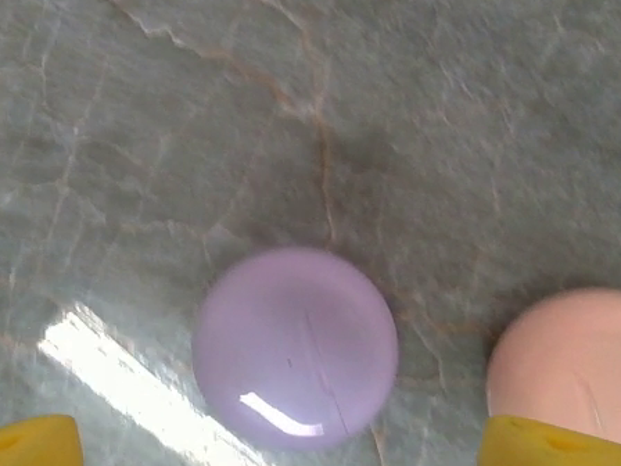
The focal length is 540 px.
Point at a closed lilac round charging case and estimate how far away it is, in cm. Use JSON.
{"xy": [295, 348], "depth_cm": 12.2}
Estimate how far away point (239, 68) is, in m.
0.137
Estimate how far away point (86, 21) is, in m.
0.140
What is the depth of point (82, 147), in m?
0.143
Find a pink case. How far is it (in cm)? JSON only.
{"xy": [599, 373], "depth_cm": 11.7}
